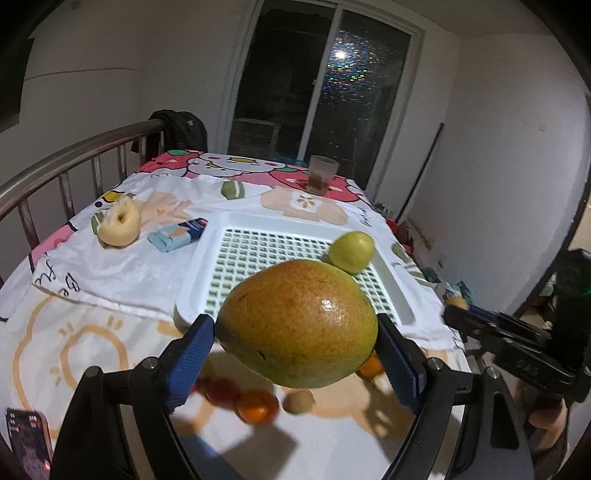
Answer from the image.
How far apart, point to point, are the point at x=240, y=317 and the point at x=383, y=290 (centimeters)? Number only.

31.1

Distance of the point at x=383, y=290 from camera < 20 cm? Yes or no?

no

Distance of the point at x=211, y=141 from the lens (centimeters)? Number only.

181.3

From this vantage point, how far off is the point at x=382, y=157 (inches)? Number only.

76.0

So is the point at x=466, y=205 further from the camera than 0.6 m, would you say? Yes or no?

yes

